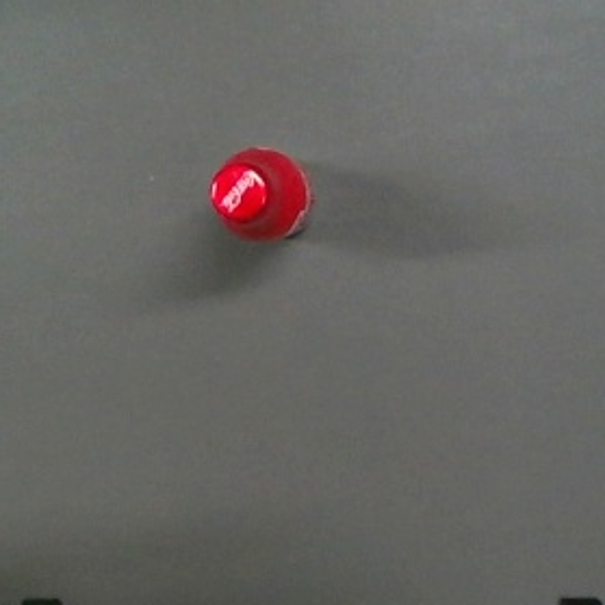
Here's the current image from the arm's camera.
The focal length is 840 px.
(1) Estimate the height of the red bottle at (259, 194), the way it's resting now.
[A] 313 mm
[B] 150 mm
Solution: [B] 150 mm
